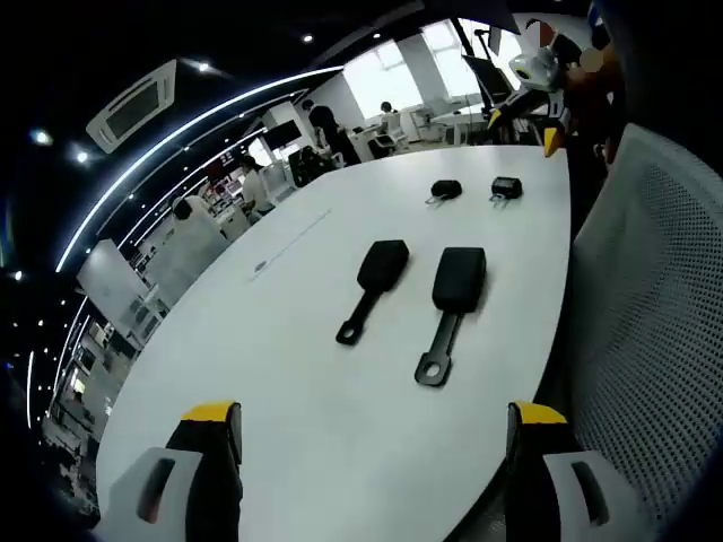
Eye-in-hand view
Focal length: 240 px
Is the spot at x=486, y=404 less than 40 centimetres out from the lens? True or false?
True
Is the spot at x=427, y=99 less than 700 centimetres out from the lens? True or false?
True
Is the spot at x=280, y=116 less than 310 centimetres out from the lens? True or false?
False
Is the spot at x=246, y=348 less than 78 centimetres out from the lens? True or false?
True
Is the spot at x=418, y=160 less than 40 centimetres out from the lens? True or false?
False
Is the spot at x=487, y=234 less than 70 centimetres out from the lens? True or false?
True
